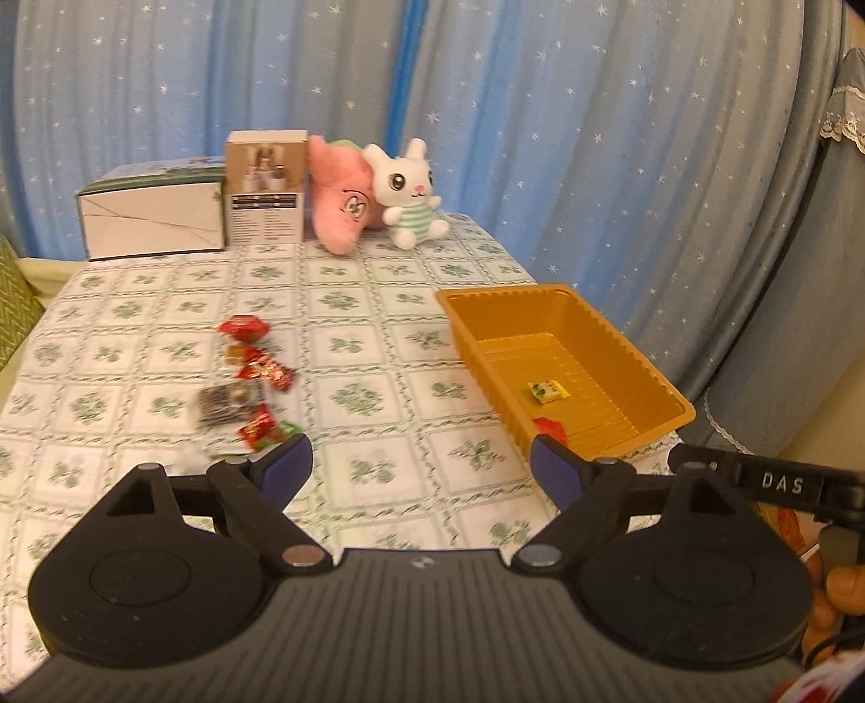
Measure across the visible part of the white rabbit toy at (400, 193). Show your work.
Physical span ≈ 9.9 cm
Opposite edges: (377, 200), (432, 184)
Span in pixels = sqrt((432 - 377)^2 + (200 - 184)^2) = 57 px
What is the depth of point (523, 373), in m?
0.490
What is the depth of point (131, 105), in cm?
68.2
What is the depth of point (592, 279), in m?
1.107
